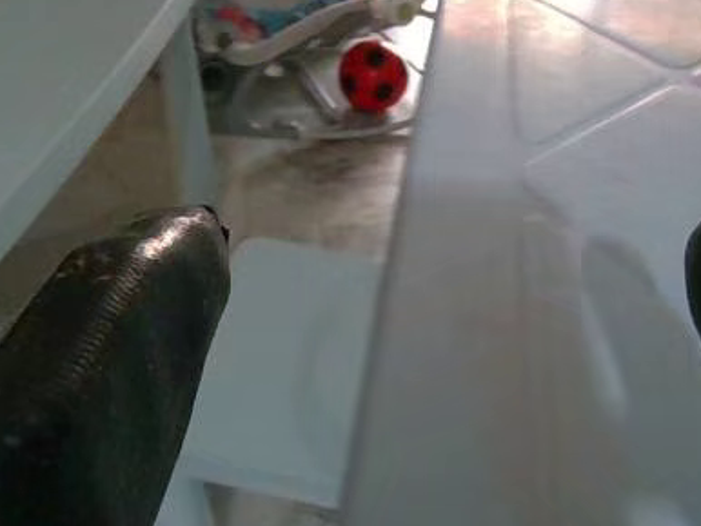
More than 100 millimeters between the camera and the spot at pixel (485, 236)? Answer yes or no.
Yes.

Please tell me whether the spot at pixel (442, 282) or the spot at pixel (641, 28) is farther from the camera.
The spot at pixel (641, 28).

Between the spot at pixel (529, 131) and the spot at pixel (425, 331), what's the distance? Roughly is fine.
Approx. 97 millimeters.

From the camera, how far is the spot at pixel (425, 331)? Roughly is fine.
Approx. 162 millimeters.

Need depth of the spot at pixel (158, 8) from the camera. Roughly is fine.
Approx. 933 millimeters.

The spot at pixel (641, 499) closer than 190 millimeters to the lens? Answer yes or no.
Yes.

